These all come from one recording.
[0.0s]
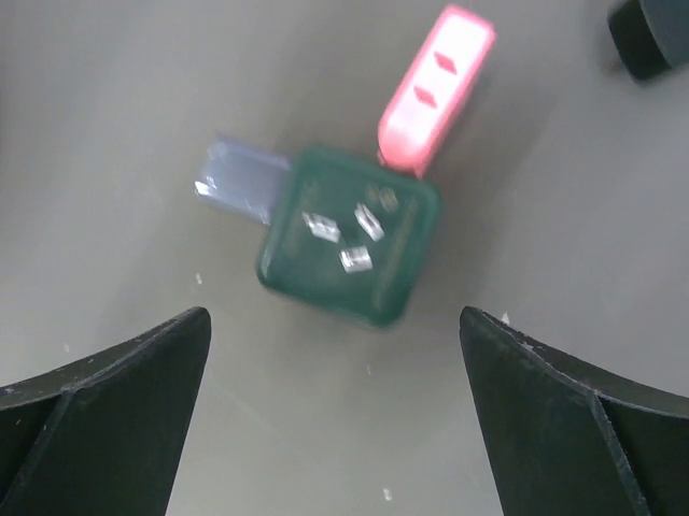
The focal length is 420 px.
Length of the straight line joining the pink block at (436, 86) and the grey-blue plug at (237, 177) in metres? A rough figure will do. 0.08 meters.
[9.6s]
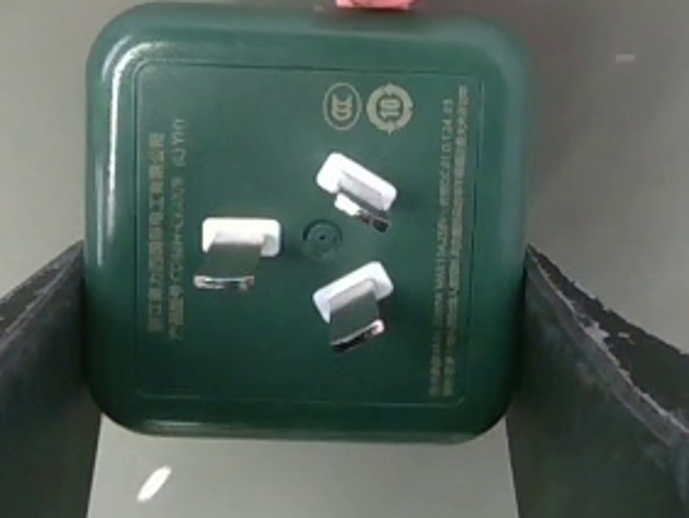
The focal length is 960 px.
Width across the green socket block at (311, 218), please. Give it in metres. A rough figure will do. 0.06 meters.
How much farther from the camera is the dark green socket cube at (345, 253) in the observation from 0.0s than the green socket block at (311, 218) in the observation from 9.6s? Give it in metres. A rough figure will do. 0.03 meters.
